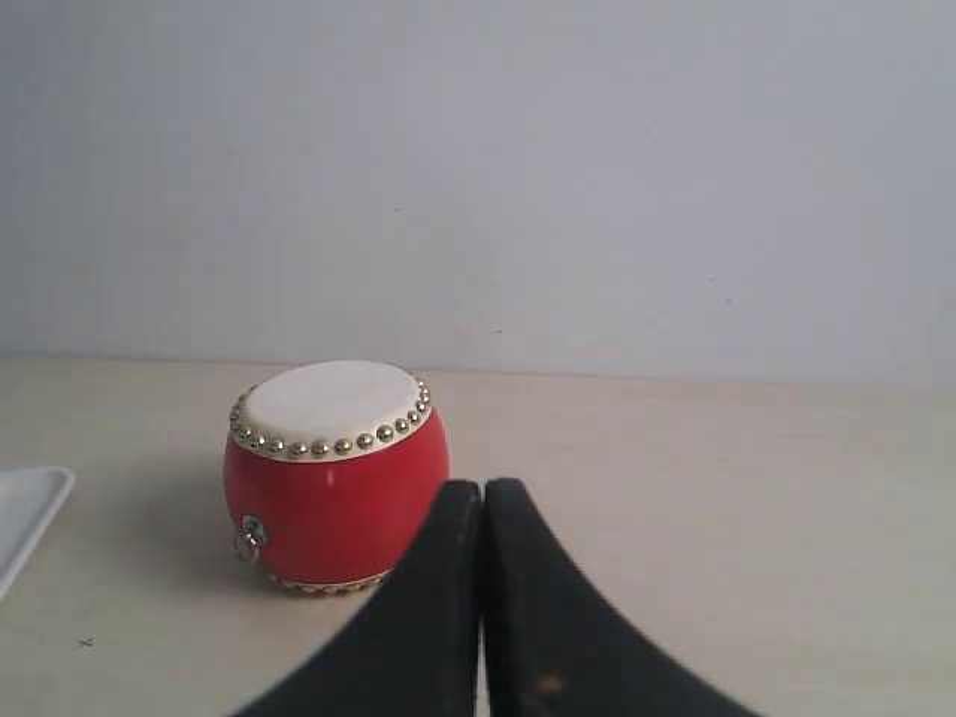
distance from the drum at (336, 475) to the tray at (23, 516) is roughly 10.7 inches
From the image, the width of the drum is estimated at 5.2 inches.
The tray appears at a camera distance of 20.3 inches.
